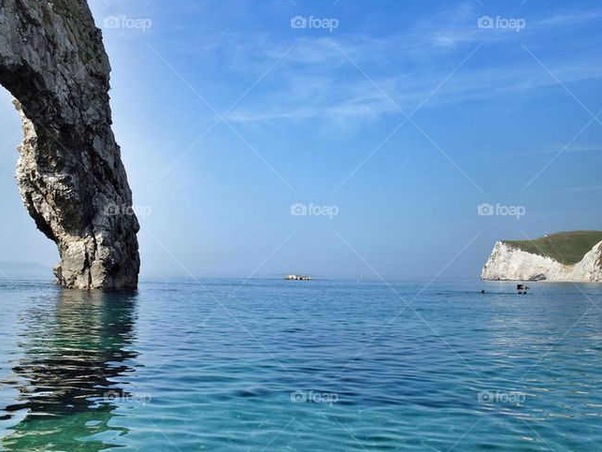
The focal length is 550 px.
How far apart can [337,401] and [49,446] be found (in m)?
6.90

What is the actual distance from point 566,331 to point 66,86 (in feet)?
176

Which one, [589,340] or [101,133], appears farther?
[101,133]

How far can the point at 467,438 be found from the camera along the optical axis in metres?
10.9

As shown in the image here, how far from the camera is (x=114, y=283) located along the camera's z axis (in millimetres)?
69930

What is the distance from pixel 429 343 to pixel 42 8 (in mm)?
51444

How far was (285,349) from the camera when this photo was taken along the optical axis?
76.7 feet

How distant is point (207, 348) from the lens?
22.9 meters

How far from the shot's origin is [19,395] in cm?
1341

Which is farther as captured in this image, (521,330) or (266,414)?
(521,330)

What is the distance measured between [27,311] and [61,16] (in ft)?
118

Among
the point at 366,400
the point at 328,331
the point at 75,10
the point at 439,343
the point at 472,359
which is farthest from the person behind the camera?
the point at 75,10

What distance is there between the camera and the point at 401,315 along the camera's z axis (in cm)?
4368

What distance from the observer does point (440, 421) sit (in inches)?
475

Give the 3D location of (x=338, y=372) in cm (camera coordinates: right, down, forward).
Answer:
(125, 486, 1812)

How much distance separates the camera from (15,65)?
50.7 meters

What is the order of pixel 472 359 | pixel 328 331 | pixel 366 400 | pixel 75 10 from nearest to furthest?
pixel 366 400 < pixel 472 359 < pixel 328 331 < pixel 75 10

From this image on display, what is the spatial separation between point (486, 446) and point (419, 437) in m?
1.27

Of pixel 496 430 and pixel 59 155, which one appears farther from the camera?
pixel 59 155

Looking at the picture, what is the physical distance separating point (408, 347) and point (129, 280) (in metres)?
57.5

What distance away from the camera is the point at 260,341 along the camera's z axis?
85.5 feet

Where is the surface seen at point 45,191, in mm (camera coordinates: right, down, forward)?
(-30732, -4142, 65638)

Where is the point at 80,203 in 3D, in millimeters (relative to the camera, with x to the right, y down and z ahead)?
(-26565, -2692, 65914)
